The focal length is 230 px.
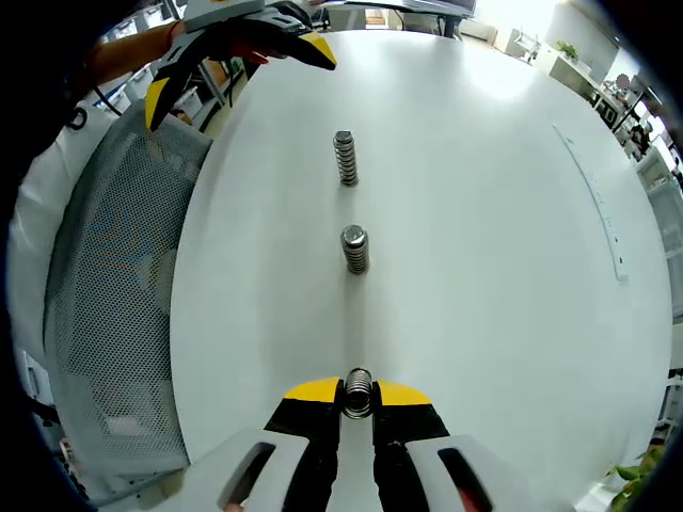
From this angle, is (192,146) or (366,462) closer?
(366,462)

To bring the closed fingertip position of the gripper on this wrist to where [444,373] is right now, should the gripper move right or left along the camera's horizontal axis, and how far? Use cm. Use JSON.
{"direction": "right", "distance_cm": 6.6}

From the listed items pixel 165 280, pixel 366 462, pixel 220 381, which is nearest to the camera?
pixel 366 462

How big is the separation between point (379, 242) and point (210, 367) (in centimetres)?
18.4

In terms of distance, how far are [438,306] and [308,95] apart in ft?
1.02

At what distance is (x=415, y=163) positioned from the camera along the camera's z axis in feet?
0.65

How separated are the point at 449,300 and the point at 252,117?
328 mm

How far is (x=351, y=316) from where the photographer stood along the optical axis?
166 mm

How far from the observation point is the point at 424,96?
229mm

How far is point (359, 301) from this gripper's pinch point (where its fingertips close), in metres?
0.06

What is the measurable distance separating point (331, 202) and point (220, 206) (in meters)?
0.12

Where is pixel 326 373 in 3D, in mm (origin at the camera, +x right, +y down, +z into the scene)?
(-19, 75, 156)

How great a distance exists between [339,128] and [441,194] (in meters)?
0.13

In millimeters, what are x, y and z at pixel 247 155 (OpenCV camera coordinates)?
(-121, -136, 217)

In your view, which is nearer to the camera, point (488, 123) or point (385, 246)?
point (385, 246)

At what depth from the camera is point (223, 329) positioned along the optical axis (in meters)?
0.17

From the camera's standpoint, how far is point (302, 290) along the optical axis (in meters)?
0.17

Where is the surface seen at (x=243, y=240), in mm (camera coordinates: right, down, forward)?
(-98, -29, 188)

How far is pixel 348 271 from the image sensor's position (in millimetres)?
174

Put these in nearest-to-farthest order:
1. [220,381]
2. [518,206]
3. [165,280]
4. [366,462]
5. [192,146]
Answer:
1. [366,462]
2. [220,381]
3. [518,206]
4. [165,280]
5. [192,146]

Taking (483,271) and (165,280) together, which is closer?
(483,271)

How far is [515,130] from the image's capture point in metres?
0.21

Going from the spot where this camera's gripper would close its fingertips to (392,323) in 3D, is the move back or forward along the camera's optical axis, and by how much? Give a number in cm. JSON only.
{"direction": "forward", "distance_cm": 3.7}

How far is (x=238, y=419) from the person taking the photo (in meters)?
0.15

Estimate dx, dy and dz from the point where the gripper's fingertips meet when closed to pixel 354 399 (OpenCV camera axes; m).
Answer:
(-0.002, 0.000, -0.028)

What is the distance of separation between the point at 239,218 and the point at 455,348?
221mm

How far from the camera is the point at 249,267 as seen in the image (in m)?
0.18
